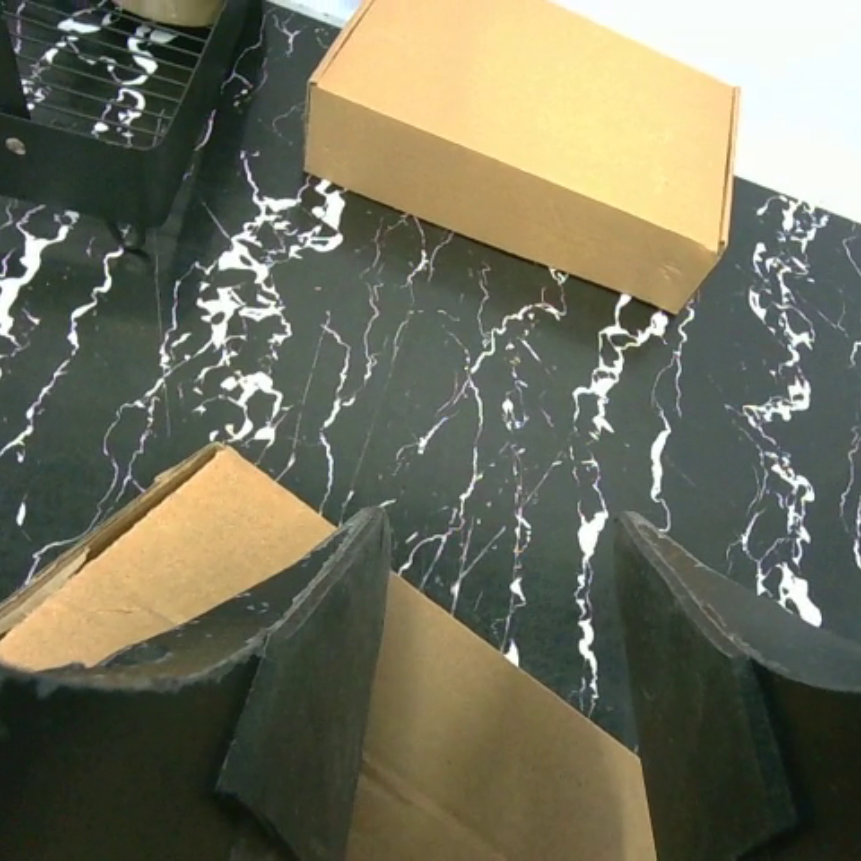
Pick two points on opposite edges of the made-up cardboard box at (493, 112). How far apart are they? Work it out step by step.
Real span ≈ 25.9 cm
Edges: (330, 49), (728, 204)
Span in pixels = sqrt((728 - 330)^2 + (204 - 49)^2) = 427 px
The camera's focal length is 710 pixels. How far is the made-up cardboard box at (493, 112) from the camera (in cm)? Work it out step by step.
Distance from the camera = focal length * real span / span in pixels = 710 * 25.9 / 427 = 43.1 cm
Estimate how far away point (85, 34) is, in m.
0.443
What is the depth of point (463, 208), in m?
0.434
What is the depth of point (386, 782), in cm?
13.6
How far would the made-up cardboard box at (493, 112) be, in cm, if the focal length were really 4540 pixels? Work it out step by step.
Distance from the camera = focal length * real span / span in pixels = 4540 * 25.9 / 427 = 275.4 cm
